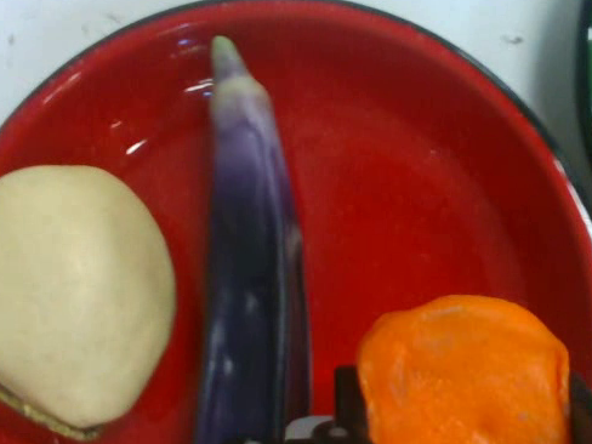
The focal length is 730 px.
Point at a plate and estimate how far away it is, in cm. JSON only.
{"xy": [434, 191], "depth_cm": 27.6}
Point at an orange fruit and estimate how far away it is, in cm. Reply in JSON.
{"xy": [464, 373], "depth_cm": 16.5}
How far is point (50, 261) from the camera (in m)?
0.238
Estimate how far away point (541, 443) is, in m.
0.158
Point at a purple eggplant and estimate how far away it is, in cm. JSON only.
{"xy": [254, 391], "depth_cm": 24.9}
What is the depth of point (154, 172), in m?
0.294
